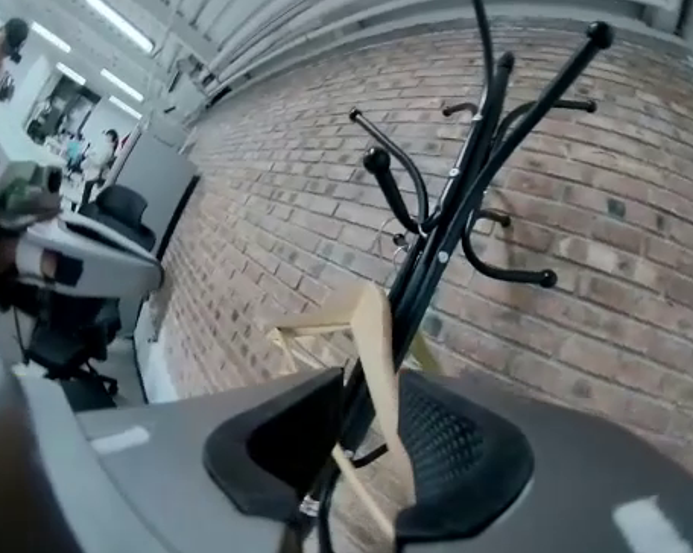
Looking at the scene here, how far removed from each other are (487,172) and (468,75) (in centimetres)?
64.7

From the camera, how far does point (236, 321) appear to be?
77.2cm

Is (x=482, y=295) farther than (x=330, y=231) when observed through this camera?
No

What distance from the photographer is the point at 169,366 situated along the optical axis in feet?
3.456

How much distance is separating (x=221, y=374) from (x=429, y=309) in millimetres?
756

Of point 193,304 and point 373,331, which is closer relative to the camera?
point 373,331

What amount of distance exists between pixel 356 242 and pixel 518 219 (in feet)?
1.210

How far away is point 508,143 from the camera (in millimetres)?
154

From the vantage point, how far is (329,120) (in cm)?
79.1

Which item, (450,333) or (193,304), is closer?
(450,333)

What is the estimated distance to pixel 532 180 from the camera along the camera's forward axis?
355mm

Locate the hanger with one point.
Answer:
(376, 348)

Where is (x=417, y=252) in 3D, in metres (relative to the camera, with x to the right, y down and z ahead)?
(0.077, -0.026, 0.243)

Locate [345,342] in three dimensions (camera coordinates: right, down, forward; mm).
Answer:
(-3, 151, 517)

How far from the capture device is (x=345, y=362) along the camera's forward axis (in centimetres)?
50.3

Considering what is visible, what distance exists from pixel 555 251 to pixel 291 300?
632mm

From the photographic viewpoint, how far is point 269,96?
1306mm

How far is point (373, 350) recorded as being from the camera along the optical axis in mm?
160

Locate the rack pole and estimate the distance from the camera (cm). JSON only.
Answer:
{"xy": [470, 161], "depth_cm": 22.2}
